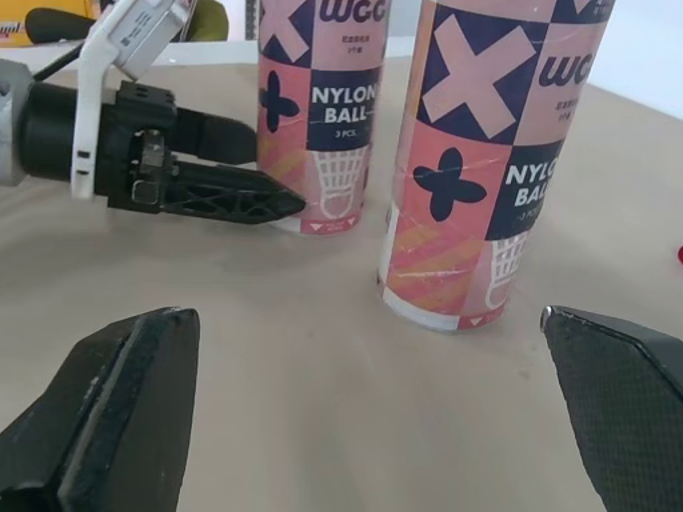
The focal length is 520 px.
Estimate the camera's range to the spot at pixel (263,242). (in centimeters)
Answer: 29.7cm.
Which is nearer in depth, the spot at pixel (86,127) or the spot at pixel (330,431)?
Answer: The spot at pixel (330,431).
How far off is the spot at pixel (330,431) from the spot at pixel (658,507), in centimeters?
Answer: 13.7cm.
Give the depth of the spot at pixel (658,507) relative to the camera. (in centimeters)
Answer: 6.9cm.
